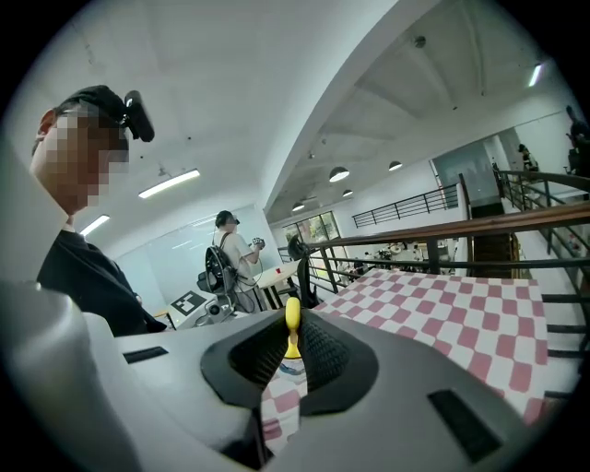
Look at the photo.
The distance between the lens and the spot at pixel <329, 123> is 7.8 ft.
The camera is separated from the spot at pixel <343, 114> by 7.2 ft.
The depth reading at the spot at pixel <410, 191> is 13.2 ft.
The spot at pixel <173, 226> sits 8.3 ft from the camera.
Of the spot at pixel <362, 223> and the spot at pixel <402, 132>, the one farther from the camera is the spot at pixel <362, 223>.
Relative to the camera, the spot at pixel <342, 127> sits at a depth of 8.5 ft.
